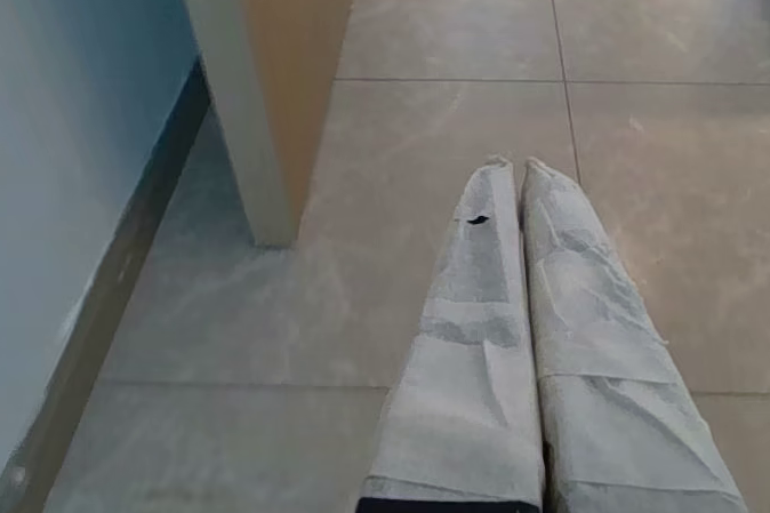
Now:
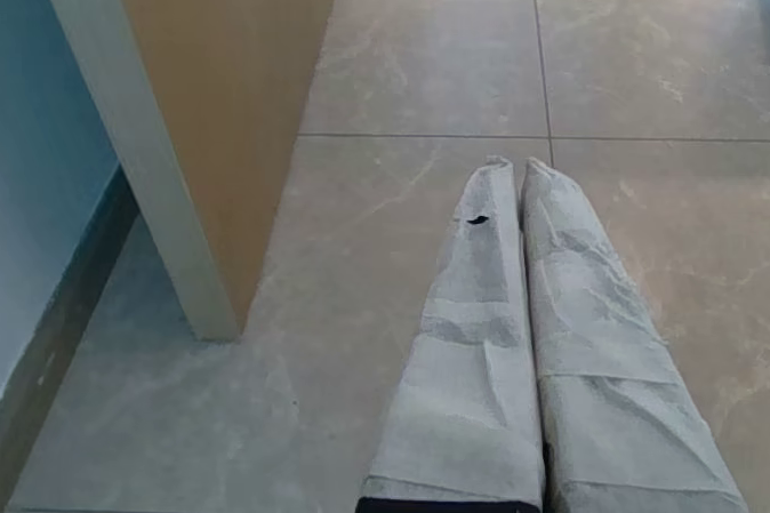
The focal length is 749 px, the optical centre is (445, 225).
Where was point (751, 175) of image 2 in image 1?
[748, 113]
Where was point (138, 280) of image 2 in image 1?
[198, 199]
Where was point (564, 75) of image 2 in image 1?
[576, 30]
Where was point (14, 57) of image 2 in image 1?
out of view
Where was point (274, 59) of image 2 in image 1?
[317, 5]
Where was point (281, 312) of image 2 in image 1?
[328, 226]
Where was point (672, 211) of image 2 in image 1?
[677, 143]
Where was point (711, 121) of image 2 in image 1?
[711, 68]
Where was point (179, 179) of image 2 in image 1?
[254, 86]
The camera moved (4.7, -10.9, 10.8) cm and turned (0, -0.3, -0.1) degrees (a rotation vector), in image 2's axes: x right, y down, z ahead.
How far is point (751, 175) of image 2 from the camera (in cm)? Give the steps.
Same point in image 1: (748, 113)
Lens distortion: small
Without the rotation = (748, 113) rotated by (0, 0.3, 0.1) degrees = (753, 113)
Disparity in y = 113 - 175 = -62 px
Pixels from centre = 113 - 225 = -112 px
Depth = (focal length * move down - pixels from centre * move ahead) / disparity = (749 * (-10.9) - (-112) * 10.8) / (-62) = (-8164.1 - (-1209.6)) / (-62) = -6954.5 / (-62) = 112.2 cm
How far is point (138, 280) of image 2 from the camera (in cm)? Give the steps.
Same point in image 1: (198, 199)
Lens distortion: small
Without the rotation = (198, 199) rotated by (0, 0.3, 0.1) degrees = (202, 199)
Disparity in y = 199 - 280 = -81 px
Pixels from centre = 199 - 225 = -26 px
Depth = (focal length * move down - pixels from centre * move ahead) / disparity = (749 * (-10.9) - (-26) * 10.8) / (-81) = (-8164.1 - (-280.8)) / (-81) = -7883.3 / (-81) = 97.3 cm
